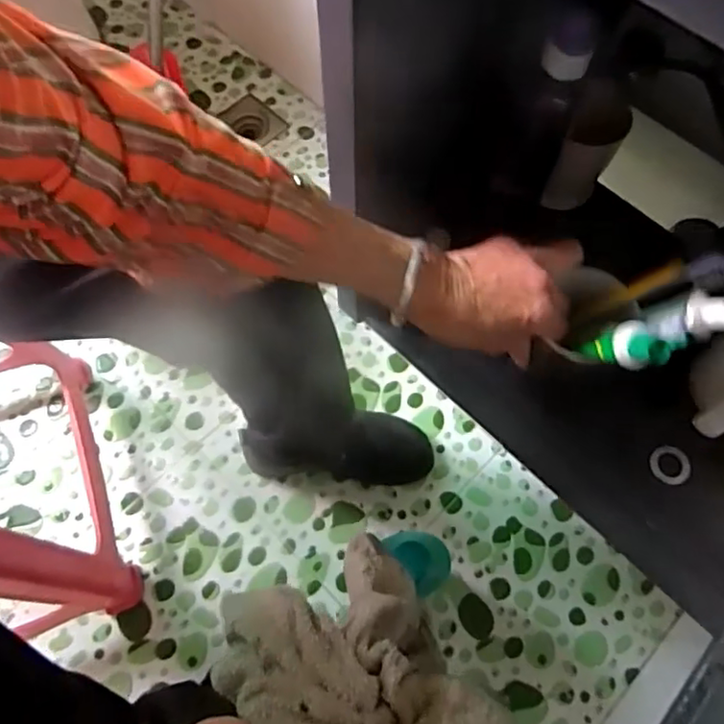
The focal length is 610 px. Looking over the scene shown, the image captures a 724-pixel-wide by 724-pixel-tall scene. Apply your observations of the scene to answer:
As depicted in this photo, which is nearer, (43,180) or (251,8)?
(43,180)

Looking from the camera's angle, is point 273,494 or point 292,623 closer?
point 292,623

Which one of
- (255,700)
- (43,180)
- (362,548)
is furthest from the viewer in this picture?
(362,548)

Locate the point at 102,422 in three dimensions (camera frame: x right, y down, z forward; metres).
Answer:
(-0.359, 0.084, 0.849)

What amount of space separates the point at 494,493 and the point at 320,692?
0.578 metres

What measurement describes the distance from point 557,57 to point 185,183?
28.9cm

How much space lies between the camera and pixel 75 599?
67.5 cm

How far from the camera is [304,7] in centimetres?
104.7

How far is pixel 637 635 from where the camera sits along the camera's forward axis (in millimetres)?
748

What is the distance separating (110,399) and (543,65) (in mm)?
694

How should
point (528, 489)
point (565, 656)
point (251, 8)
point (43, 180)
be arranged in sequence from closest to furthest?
point (43, 180), point (565, 656), point (528, 489), point (251, 8)

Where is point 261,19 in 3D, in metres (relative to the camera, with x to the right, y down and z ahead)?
(-0.178, -0.606, 1.086)

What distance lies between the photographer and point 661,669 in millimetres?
737

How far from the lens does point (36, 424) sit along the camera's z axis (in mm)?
848

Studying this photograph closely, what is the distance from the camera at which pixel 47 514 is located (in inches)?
31.94

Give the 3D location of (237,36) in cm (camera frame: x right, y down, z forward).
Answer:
(-22.7, -59.4, 111.8)

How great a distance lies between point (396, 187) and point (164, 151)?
0.916 feet

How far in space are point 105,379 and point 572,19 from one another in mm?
729

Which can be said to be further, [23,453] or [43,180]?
[23,453]

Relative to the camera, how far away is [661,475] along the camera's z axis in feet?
1.733

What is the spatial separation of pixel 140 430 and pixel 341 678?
25.31 inches

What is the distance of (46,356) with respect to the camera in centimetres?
84.1

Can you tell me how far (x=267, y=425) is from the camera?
2.349ft
